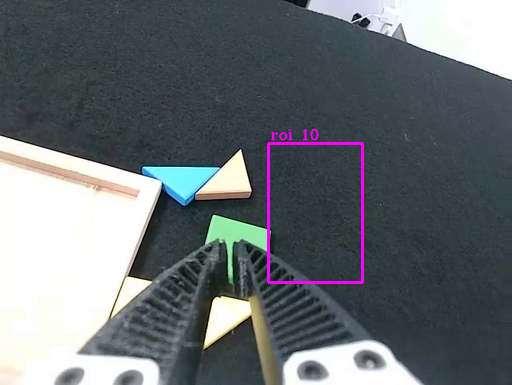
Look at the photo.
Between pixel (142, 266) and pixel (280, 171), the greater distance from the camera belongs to pixel (280, 171).
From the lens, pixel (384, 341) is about 19.4 cm away.
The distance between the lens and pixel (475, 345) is 20.6 cm.
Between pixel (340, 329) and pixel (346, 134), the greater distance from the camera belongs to pixel (346, 134).
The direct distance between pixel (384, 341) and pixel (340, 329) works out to 12.7 cm.
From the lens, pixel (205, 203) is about 21.3 cm away.
